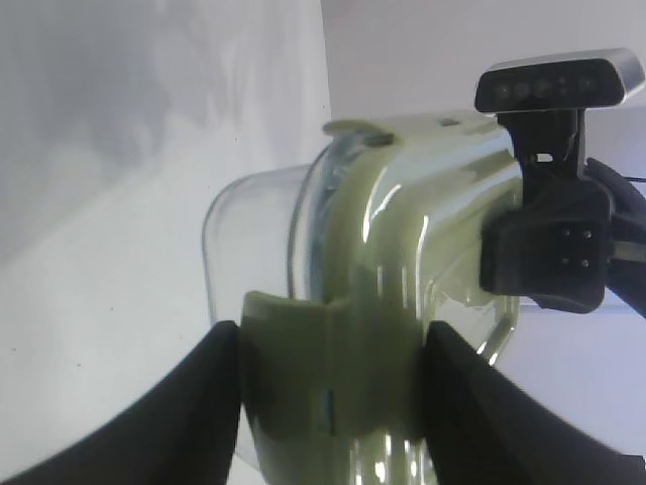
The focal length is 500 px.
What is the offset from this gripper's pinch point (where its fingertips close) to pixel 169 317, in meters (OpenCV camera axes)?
(-0.077, 0.009, 0.122)

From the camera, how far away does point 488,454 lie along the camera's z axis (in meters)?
0.07

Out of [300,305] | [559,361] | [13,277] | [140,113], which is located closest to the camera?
[300,305]

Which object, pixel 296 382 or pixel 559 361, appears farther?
pixel 559 361

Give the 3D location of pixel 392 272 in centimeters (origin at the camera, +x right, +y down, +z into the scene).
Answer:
(1.4, 0.9, 9.9)

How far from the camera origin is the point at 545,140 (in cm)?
25.9

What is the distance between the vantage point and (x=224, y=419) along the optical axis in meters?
0.10

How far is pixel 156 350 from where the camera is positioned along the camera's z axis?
0.763 ft

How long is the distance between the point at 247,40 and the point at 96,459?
0.32 m

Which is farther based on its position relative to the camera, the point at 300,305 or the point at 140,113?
the point at 140,113

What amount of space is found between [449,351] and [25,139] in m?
0.14

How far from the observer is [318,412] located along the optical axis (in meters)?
0.10

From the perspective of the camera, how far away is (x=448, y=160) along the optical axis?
0.13 meters

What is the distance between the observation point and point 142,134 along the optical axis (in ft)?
0.72

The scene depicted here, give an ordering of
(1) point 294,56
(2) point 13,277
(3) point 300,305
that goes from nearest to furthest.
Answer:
(3) point 300,305, (2) point 13,277, (1) point 294,56

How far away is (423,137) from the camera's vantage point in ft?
0.39

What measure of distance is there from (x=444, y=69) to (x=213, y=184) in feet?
1.43

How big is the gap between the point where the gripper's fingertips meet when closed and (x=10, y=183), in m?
0.11

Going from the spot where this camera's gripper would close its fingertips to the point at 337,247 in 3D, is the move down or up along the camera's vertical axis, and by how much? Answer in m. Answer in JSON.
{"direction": "up", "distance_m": 0.031}

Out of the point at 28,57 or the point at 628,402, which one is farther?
the point at 628,402

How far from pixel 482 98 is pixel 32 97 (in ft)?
0.71

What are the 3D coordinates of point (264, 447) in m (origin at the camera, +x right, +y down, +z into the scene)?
(-0.012, 0.047, 0.107)

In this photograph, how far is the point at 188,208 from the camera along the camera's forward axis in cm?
25.9

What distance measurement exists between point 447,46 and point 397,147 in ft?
1.85

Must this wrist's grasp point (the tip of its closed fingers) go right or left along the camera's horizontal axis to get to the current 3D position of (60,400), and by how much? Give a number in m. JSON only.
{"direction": "left", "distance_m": 0.093}

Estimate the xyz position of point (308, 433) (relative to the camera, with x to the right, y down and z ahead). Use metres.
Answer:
(-0.003, 0.041, 0.099)

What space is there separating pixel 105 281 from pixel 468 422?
0.16 m
